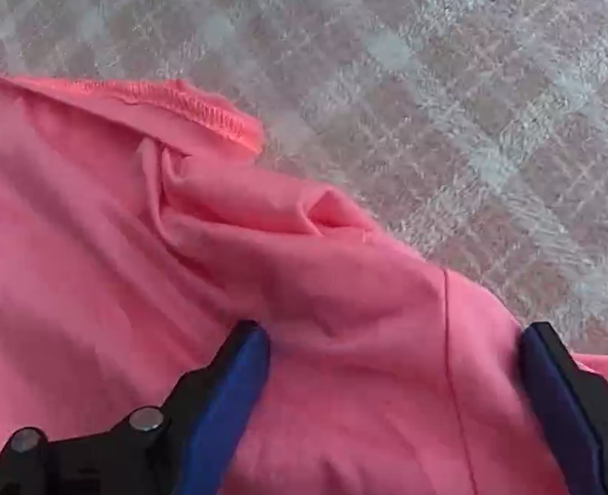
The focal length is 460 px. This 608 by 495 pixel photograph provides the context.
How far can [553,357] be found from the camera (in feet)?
0.291

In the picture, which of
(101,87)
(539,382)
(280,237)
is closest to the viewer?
(539,382)

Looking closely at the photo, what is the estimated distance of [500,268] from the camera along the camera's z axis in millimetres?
116

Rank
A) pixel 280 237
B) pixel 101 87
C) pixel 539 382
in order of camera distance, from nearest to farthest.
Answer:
pixel 539 382 → pixel 280 237 → pixel 101 87

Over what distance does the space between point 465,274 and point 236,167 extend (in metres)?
0.069

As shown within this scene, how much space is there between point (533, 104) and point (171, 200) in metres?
0.110

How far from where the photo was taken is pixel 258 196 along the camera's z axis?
118 mm

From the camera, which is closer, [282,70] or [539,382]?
[539,382]

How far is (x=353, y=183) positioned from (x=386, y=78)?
0.033 meters

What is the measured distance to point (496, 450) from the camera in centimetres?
10.2

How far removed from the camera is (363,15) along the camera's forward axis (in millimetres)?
129

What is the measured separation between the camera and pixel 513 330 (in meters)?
0.108

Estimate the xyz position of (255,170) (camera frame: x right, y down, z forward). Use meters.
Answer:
(-0.013, -0.021, 0.124)

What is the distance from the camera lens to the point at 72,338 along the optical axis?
131 millimetres

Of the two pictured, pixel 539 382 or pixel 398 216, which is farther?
pixel 398 216

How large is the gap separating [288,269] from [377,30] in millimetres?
77

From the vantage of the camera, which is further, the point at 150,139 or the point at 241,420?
the point at 150,139

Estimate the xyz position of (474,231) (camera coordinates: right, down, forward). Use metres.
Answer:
(0.046, -0.004, 0.118)

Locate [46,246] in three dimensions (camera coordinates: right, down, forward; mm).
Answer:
(-90, 1, 139)

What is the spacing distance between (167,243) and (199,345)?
0.029 meters

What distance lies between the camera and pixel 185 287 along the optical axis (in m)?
0.126

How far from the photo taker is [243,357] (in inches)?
4.04
